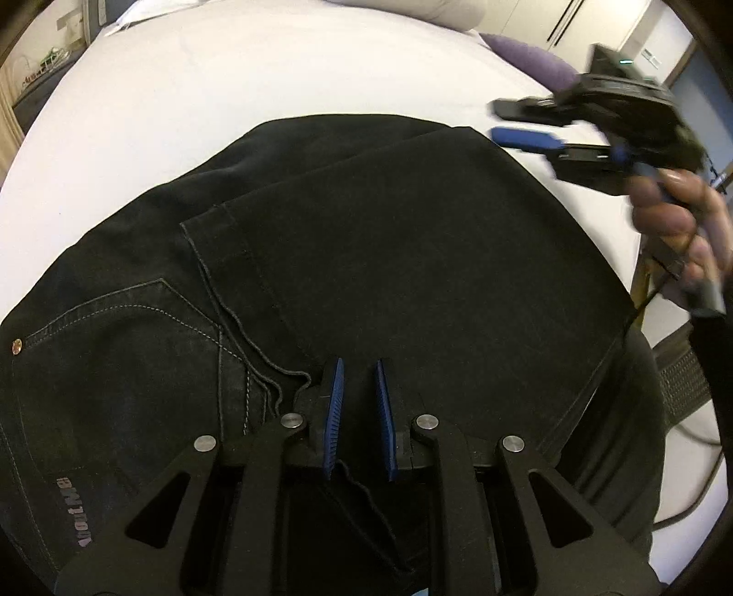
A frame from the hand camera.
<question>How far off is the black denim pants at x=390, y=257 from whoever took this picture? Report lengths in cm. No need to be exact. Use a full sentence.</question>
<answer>The black denim pants at x=390, y=257 sits 16 centimeters from the camera.</answer>
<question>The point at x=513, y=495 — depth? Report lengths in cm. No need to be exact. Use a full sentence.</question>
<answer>The point at x=513, y=495 has a depth from the camera of 5 centimeters.</answer>
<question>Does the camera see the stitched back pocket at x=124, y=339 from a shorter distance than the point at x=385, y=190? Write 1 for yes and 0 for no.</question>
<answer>1</answer>
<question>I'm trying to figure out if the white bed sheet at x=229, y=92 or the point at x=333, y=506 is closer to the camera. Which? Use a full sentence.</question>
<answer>Looking at the white bed sheet at x=229, y=92 and the point at x=333, y=506, what sits nearer the lens is the point at x=333, y=506.</answer>
